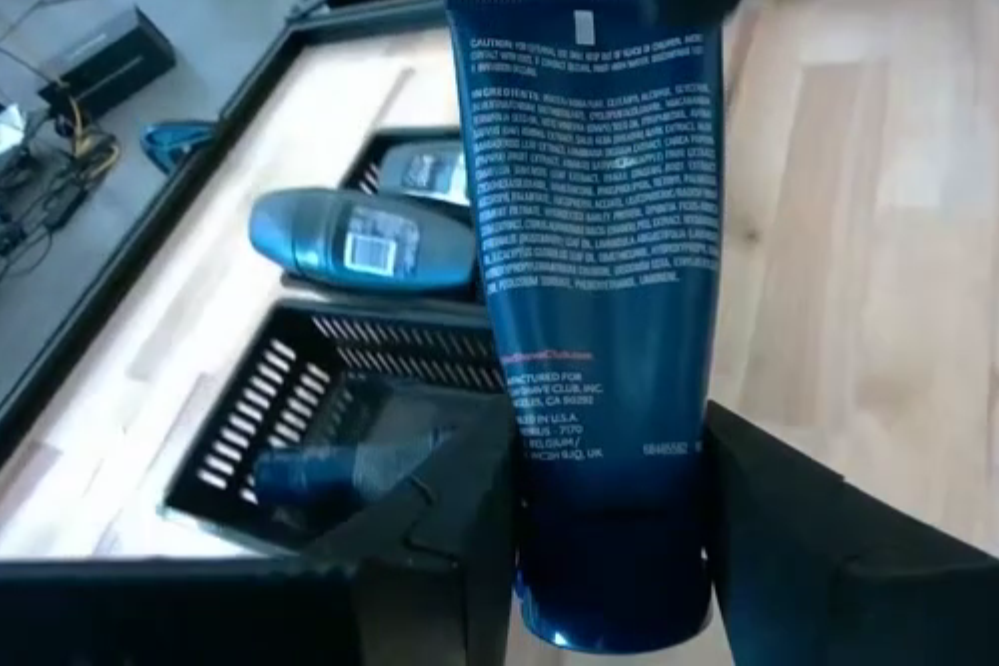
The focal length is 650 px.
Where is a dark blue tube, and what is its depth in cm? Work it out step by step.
Pixel: (596, 289)
Edges: (490, 321), (713, 305)
Apparent span = √((713 - 490)² + (321 - 305)²) = 224 px
True span ≈ 3.1 cm
Depth = focal length × true span / apparent span = 650 × 3.1 / 224 = 9.0 cm
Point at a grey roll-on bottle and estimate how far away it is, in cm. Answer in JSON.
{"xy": [360, 243], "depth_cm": 28.6}
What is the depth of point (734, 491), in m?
0.081
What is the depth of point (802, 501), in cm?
7.0
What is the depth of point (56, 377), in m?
0.453
